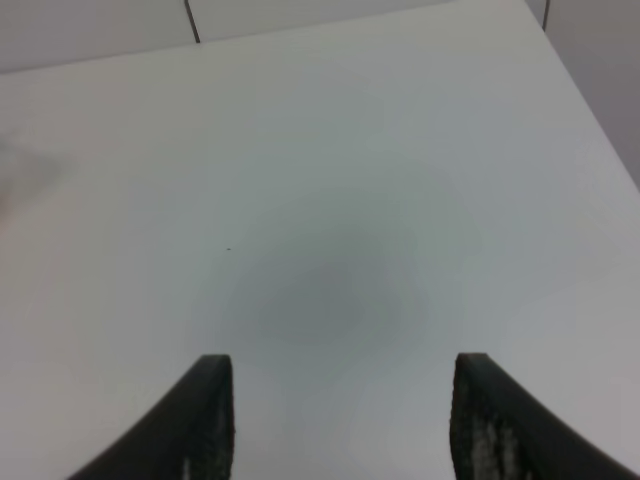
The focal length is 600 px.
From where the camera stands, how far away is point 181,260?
1.556ft

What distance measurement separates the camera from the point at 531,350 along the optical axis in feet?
1.25

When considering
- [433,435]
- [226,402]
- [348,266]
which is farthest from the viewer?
[348,266]

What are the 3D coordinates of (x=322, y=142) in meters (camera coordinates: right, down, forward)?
(0.005, -0.092, 0.548)

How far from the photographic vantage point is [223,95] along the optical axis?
2.025ft

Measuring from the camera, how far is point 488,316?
0.40 metres

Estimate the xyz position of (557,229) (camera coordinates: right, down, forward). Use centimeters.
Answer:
(17.6, -1.1, 44.5)

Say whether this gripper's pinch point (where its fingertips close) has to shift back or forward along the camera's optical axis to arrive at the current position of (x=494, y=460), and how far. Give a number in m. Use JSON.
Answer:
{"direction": "back", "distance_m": 0.026}

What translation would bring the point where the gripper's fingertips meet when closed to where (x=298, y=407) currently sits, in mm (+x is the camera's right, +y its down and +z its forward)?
(-17, 72, 258)

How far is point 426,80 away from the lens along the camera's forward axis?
590 millimetres

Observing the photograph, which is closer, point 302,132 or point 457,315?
point 457,315

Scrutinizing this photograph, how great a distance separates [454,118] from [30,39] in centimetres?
47.2

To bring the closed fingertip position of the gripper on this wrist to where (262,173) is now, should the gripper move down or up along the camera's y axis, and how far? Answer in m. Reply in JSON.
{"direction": "up", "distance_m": 0.093}

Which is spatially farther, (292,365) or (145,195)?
(145,195)

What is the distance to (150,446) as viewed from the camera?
8.5cm

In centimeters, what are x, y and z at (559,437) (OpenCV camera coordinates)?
(3.4, 2.7, 8.6)

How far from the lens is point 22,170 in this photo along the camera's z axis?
576 mm

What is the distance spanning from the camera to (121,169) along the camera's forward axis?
0.56 metres

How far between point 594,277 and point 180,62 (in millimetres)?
479

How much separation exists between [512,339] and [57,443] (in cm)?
29.7

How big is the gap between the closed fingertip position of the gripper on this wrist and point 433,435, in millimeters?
257

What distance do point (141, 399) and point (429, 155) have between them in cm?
30.1

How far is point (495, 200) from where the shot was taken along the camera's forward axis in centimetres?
47.3

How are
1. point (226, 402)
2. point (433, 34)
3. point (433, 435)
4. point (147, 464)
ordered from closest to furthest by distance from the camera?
point (147, 464)
point (226, 402)
point (433, 435)
point (433, 34)

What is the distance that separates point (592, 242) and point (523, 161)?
3.80 inches

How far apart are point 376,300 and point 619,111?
47.4cm

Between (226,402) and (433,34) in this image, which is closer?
(226,402)
